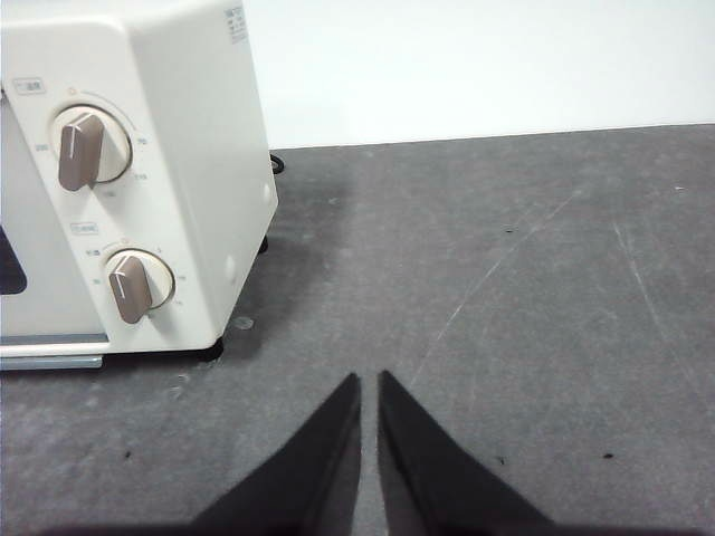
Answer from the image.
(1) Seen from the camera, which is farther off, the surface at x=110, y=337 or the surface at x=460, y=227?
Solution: Given the surface at x=110, y=337 and the surface at x=460, y=227, the farther one from the lens is the surface at x=460, y=227.
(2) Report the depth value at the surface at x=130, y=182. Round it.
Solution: The distance from the camera to the surface at x=130, y=182 comes out to 0.24 m.
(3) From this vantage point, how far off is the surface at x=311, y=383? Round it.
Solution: The surface at x=311, y=383 is at a depth of 0.31 m.
